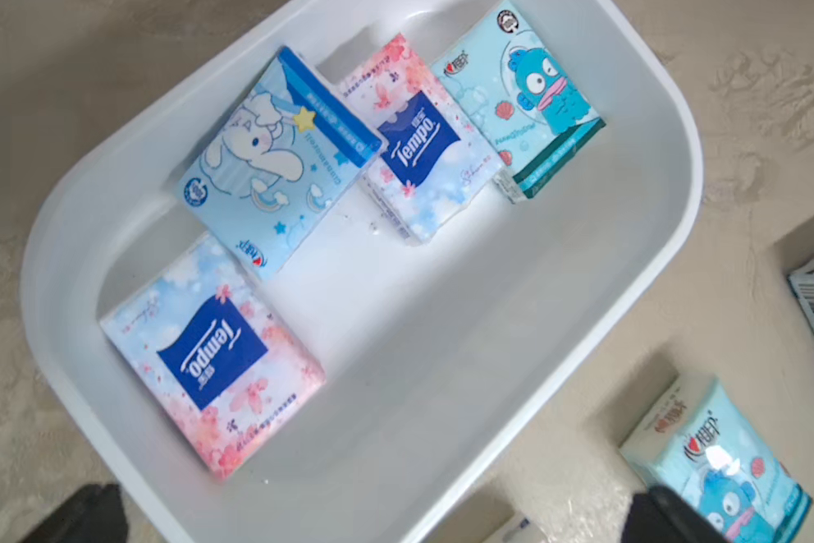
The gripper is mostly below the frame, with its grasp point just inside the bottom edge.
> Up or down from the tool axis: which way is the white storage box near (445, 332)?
down
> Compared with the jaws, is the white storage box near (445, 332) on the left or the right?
right
